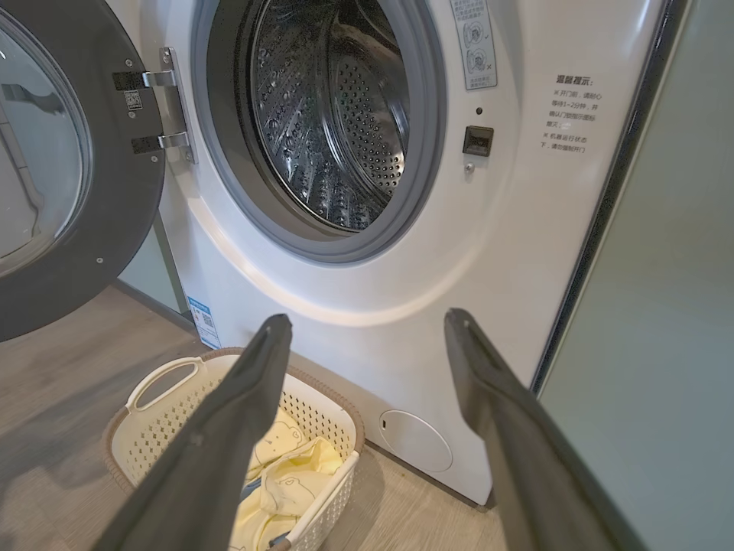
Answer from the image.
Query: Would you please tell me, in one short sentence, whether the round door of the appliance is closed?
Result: No, the round door is swung open.
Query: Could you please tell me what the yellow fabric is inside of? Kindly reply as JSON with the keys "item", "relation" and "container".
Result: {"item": "yellow fabric", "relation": "in", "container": "basket"}
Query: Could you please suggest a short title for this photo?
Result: Laundry Day at the Washer
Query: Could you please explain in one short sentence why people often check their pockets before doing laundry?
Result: People check so that things like tissues, coins or keys don't go through the wash.
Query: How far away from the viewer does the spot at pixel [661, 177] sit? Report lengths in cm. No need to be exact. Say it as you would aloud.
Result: Twenty-three centimetres.
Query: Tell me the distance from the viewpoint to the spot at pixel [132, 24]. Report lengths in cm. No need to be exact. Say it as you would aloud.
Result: Forty-three centimetres.
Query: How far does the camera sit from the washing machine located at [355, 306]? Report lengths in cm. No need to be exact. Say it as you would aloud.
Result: Forty-seven centimetres.
